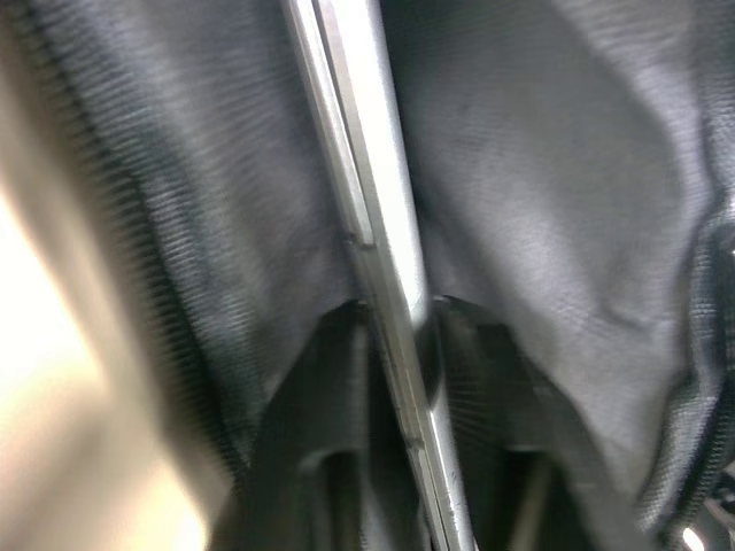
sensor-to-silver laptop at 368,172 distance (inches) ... 3.0
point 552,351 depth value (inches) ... 3.8
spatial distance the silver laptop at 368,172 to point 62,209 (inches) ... 1.8
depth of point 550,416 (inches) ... 2.5
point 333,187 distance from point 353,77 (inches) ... 0.7
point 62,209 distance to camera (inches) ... 2.6
